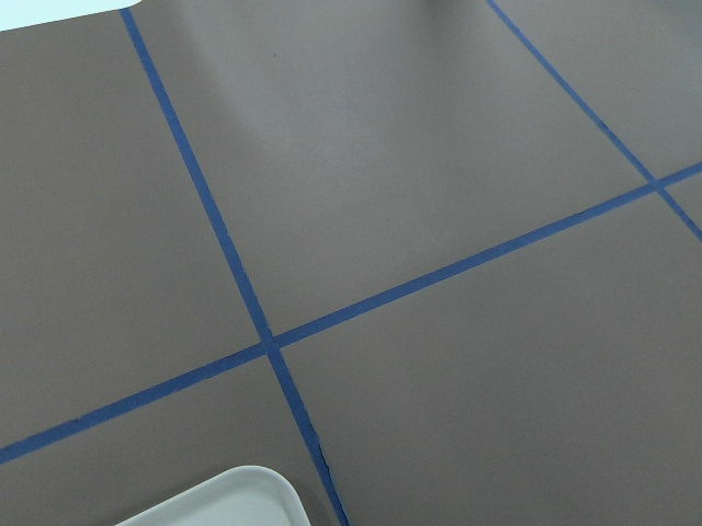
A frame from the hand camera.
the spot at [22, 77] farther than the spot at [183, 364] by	10.5 centimetres
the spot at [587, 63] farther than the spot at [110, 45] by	7.7 centimetres
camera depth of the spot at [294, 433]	34.5 centimetres
